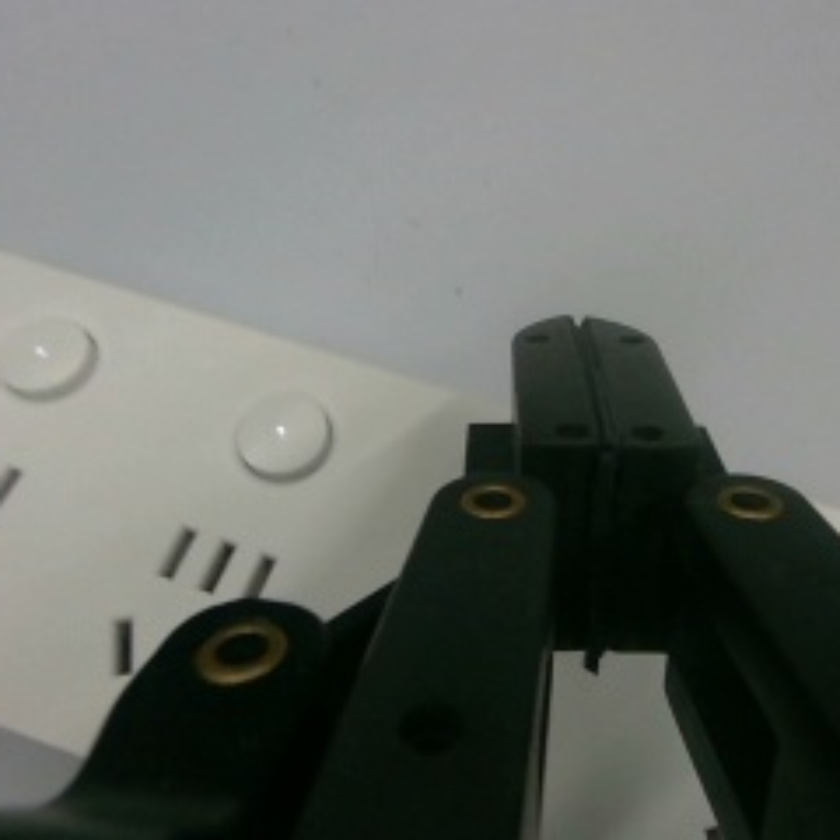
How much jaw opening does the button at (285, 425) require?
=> 0.6 inches
